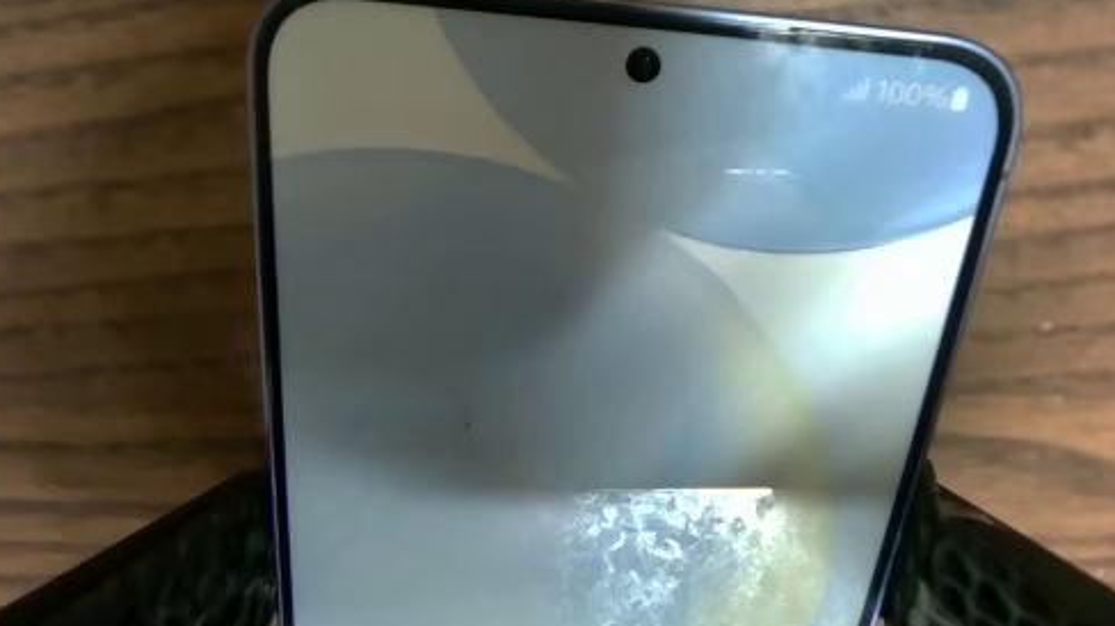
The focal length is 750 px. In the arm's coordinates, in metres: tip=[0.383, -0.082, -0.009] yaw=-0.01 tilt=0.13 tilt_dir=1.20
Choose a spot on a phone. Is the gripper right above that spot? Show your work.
Phone: pixel (624, 211)
Spot straight below the gripper: (586, 512)
Offset right in the image: about 0.004 m
Offset up in the image: about 0.041 m
Image right, in the arm's axes = (cos(yaw), sin(yaw)) = (cos(-0.01), sin(-0.01)) = (1.000, -0.010)
Image up, in the arm's axes = (-sin(yaw), cos(yaw)) = (0.010, 1.000)
Move = offset right * image right + offset up * image up = 0.004 * (1.000, -0.010) + 0.041 * (0.010, 1.000) = (0.004, 0.041) m
Goal = tip + move = (0.383, -0.082) + (0.004, 0.041) = (0.387, -0.041) m
Length of the move = sqrt(0.004^2 + 0.041^2) = 0.041 m
Lined up (within 0.02 m)? 0.041 >= 0.02, so no
